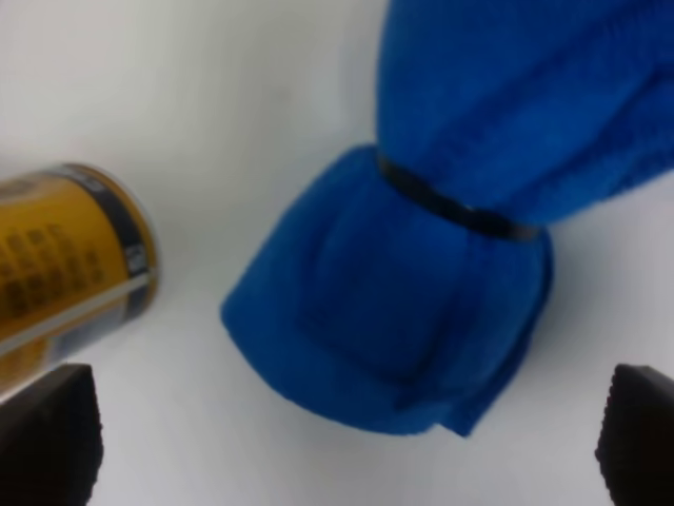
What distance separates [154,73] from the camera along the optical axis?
222mm

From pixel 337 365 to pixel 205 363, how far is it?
0.098 meters

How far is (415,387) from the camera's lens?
158 mm

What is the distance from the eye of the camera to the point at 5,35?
24.9cm

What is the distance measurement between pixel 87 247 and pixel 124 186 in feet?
0.105

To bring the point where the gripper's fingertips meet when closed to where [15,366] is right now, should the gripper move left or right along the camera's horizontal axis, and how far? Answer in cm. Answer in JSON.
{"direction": "left", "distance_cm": 10.0}

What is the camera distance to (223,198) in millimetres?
222

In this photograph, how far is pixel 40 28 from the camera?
24.0 cm

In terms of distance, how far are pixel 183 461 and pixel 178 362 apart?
0.044 meters

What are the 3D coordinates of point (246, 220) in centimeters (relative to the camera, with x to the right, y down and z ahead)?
(-3.2, -1.1, 22.0)

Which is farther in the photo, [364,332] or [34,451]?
[364,332]

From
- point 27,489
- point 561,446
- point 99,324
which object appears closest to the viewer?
point 27,489

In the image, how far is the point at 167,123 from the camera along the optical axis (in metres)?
0.225

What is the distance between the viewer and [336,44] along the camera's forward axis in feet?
0.625

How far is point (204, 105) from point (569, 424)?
0.152 metres

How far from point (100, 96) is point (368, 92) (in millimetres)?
105

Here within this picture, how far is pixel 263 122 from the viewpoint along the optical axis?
0.208 m

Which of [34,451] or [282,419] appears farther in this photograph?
[282,419]

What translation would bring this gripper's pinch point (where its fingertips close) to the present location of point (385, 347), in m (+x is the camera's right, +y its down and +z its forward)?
(0.009, -0.007, 0.035)

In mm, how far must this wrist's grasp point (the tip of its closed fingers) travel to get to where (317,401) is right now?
50

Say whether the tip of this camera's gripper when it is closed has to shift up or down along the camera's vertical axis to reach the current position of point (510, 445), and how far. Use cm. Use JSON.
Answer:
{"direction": "down", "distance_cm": 2.9}

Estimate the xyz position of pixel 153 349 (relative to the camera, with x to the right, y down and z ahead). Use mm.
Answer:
(-73, 38, 254)

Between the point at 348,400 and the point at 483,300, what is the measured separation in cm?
4.4

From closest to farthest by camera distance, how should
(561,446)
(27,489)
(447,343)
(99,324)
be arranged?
(27,489) → (447,343) → (561,446) → (99,324)

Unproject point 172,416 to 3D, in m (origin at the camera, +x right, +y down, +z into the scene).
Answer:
(-0.067, 0.065, 0.259)

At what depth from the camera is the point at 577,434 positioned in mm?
187

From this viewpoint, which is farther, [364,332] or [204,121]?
[204,121]
